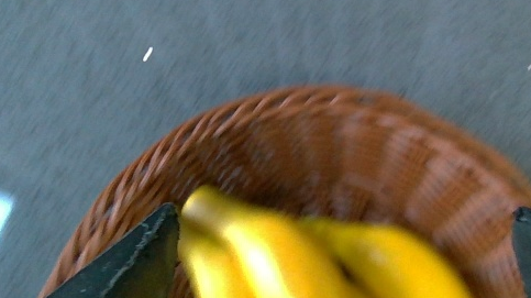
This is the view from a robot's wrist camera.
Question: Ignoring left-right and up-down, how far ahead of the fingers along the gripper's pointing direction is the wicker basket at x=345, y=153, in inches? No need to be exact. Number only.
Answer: 5

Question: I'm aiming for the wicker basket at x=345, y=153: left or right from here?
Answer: right

